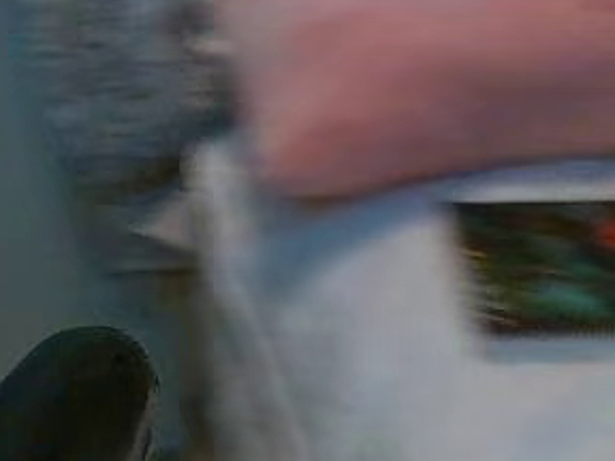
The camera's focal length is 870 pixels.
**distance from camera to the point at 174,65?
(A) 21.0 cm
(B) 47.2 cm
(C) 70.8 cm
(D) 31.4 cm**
C

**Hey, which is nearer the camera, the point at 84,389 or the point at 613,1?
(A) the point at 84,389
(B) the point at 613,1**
A

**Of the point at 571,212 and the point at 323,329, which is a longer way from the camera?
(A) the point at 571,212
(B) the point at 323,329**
A

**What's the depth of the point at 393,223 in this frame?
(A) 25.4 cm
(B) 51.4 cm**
B

